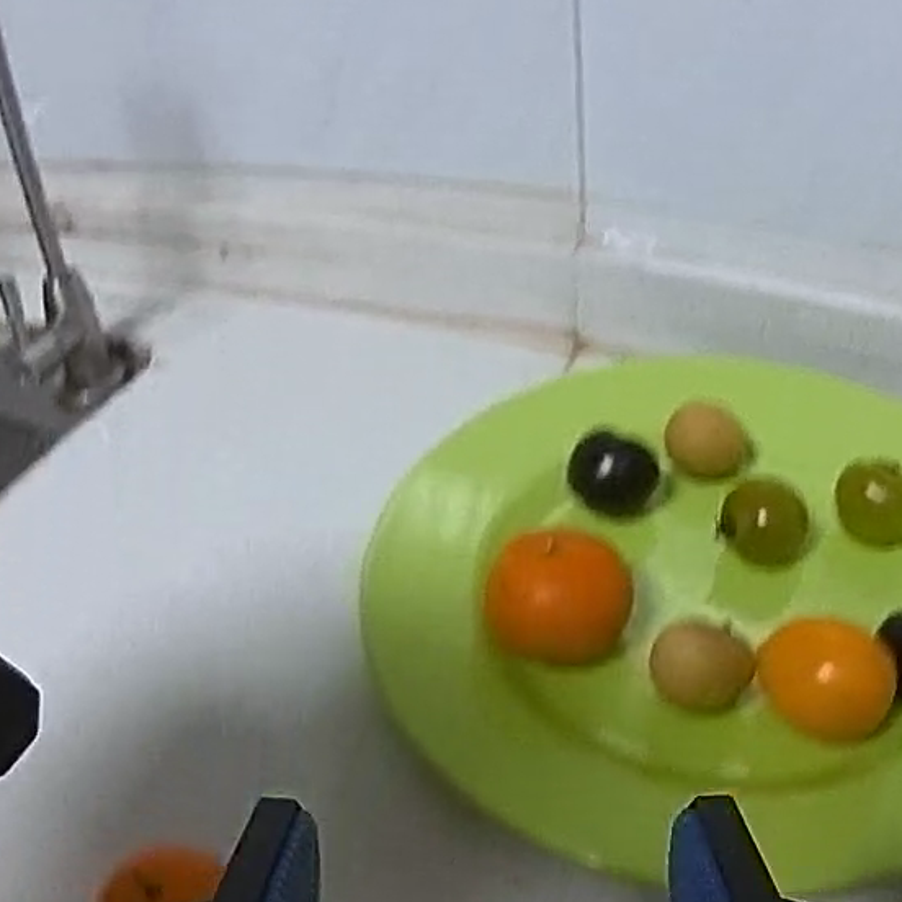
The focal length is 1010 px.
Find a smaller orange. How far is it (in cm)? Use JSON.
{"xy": [827, 678], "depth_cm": 24.5}
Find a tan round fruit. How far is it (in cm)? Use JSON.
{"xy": [701, 664], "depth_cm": 25.7}
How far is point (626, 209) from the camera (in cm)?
38.6
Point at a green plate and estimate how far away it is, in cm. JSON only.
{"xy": [574, 759], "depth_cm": 25.5}
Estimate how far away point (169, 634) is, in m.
0.313
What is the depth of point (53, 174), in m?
0.501
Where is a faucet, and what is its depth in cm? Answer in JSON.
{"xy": [74, 345], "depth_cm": 43.0}
